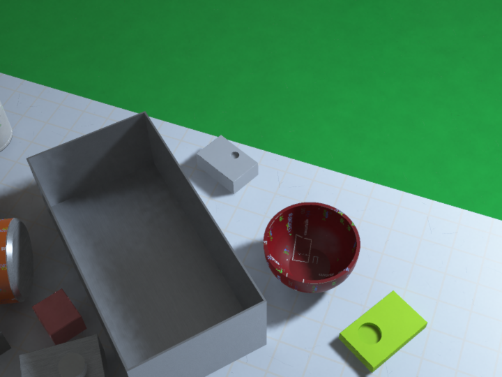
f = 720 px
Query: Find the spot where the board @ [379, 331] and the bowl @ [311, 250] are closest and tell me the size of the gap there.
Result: 4 cm
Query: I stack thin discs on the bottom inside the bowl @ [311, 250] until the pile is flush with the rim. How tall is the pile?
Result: 5 cm
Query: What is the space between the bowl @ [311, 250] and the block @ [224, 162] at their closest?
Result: 8 cm
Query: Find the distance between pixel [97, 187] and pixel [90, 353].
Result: 23 cm
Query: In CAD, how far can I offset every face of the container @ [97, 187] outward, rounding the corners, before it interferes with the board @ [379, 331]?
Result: 7 cm
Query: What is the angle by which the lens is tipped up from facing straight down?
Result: 37 degrees
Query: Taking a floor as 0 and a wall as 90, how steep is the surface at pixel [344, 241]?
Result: 62 degrees
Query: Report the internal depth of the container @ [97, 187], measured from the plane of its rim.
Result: 9 cm
